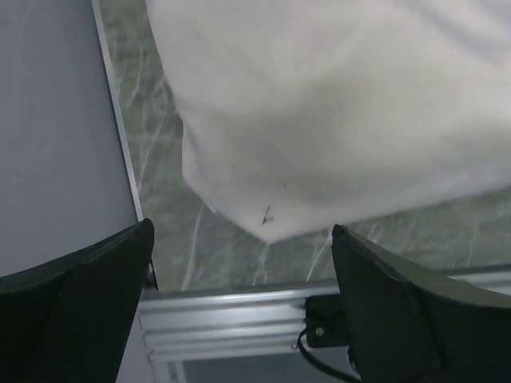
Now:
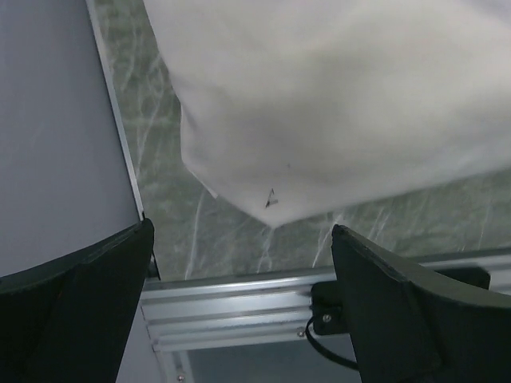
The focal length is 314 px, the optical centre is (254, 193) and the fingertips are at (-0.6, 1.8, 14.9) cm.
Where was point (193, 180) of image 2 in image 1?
[192, 195]
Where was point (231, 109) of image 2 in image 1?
[232, 130]
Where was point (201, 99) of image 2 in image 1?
[203, 120]
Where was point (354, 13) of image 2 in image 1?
[350, 46]
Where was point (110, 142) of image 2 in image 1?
[114, 157]
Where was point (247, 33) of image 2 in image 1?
[248, 62]
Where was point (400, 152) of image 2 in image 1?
[391, 175]
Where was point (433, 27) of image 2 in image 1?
[423, 61]
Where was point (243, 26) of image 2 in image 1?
[245, 56]
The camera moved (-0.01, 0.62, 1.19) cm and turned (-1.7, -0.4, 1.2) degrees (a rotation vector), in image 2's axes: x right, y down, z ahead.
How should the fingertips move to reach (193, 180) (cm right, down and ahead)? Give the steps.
Match in image 1: (192, 195)
Lens distortion: small
Without the rotation = (192, 195) rotated by (1.7, 0.4, -1.2) degrees = (194, 187)
Parallax in y = 187 - 180 = 7 px, too small to triangulate
Estimated depth ≈ 31.7 cm
Right of the camera = (x - centre x) · depth / focal length = (193 - 254) · 31.7 / 314 = -6.2 cm
Down from the camera = (y - centre y) · depth / focal length = (180 - 193) · 31.7 / 314 = -1.3 cm
Offset = (right, down, depth) - fingertips = (-6.2, -1.3, 31.7) - (-0.6, 1.8, 14.9) = (-5.6, -3.1, 16.8) cm
Between the fingers? no
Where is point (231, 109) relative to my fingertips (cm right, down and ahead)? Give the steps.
Match in image 1: (232, 130)
Lens distortion: small
Without the rotation = (232, 130) rotated by (1.7, 0.4, -1.2) degrees = (233, 121)
Parallax in y = 121 - 109 = 12 px
Pixels from centre = 121 - 193 = -72 px
Depth = (focal length · move down - pixels from centre · move ahead) / parallax = (314 · 0.62 - (-72) · 1.19) / 12 = (194.68 - (-85.68)) / 12 = 280.36 / 12 = 23.4 cm
Right of the camera = (x - centre x) · depth / focal length = (231 - 254) · 23.4 / 314 = -1.7 cm
Down from the camera = (y - centre y) · depth / focal length = (109 - 193) · 23.4 / 314 = -6.3 cm
Offset = (right, down, depth) - fingertips = (-1.7, -6.3, 23.4) - (-0.6, 1.8, 14.9) = (-1.1, -8.1, 8.5) cm
Between the fingers? no
